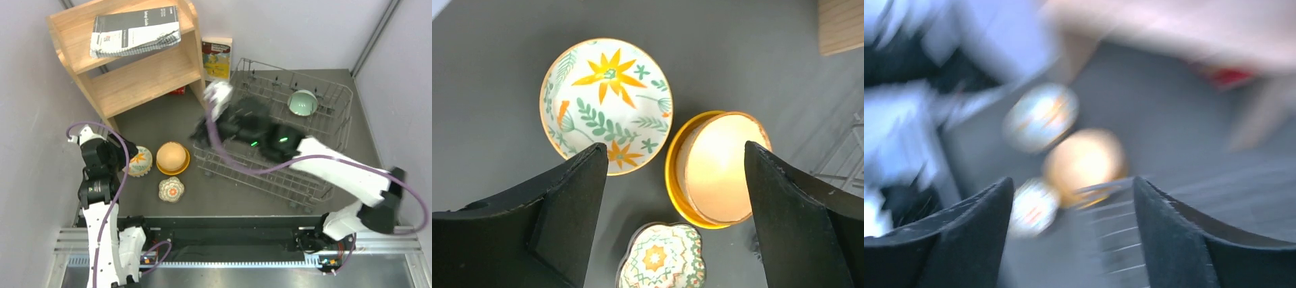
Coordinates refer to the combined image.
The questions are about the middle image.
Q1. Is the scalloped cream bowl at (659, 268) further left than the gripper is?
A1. yes

